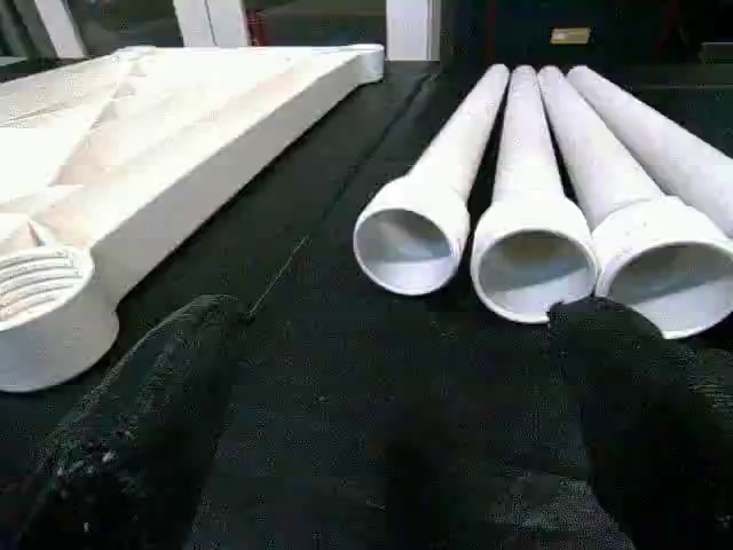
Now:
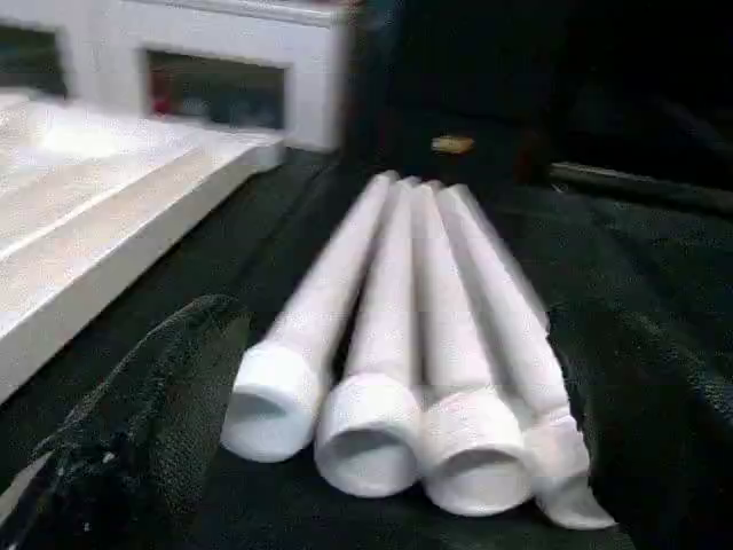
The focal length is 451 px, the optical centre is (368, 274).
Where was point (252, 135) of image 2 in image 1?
[353, 48]
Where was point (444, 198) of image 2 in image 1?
[571, 75]
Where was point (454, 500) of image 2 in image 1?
hidden
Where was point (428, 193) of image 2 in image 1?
[552, 71]
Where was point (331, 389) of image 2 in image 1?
[475, 220]
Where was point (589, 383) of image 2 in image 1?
on the gripper
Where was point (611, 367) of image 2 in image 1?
on the gripper
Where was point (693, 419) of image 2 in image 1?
on the gripper
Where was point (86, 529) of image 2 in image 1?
on the gripper
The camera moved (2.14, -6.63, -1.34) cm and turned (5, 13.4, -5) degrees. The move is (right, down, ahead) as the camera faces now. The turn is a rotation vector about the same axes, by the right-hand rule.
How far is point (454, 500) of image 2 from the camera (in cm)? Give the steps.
In image 1: hidden, so can't triangulate
Depth ~ 21.3 cm
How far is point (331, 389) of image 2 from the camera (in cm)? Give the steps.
In image 1: (475, 220)
Lens distortion: small
With the camera's turn undone = (475, 220) rotated by (-5, -13.4, 5) degrees = (370, 265)
Shift in y = 265 - 389 = -124 px
Pixels from centre = 265 - 274 = -9 px
Depth = (focal length * move down - pixels from centre * move ahead) / shift = (451 * (-6.63) - (-9) * (-1.34)) / (-124) = (-2990.13 - 12.06) / (-124) = -3002.19 / (-124) = 24.2 cm
